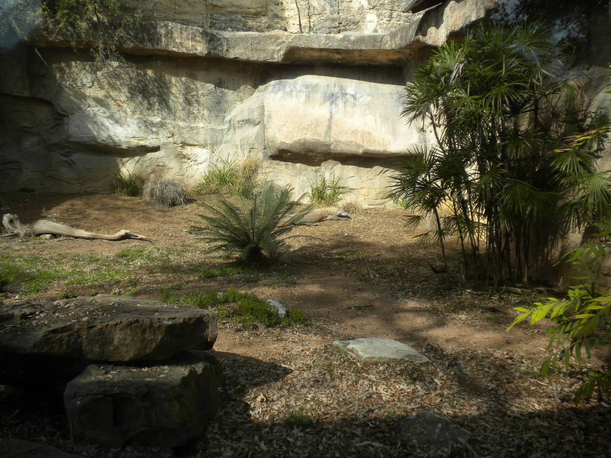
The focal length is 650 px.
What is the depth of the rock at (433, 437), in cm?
322.3
